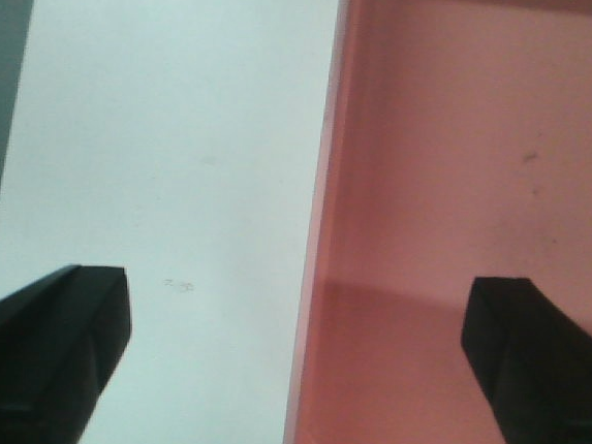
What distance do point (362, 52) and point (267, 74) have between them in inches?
2.19

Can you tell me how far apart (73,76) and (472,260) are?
9.92 inches

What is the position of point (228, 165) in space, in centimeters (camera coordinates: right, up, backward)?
(-3.9, 3.3, -29.4)

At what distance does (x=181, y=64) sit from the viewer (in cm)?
29.2

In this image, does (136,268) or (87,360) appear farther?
(136,268)

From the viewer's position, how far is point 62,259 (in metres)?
0.30

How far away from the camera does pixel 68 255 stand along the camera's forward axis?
29.9 centimetres

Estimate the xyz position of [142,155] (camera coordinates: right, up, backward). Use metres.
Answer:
(-0.090, 0.039, -0.296)

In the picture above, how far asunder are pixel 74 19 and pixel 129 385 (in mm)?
213

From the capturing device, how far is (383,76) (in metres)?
0.29

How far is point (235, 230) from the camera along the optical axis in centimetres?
29.6

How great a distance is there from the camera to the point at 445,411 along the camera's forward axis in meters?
0.30

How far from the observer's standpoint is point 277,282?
0.29 metres

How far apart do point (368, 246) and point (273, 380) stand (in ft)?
0.31

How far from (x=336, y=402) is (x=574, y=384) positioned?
0.23m

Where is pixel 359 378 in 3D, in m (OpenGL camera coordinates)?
(0.036, -0.090, -0.299)

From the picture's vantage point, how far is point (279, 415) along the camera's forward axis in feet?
0.98

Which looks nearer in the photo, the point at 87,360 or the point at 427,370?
the point at 87,360

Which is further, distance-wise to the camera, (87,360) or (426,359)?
(426,359)

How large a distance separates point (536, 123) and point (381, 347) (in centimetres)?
15.4

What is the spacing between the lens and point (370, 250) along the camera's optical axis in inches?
11.56
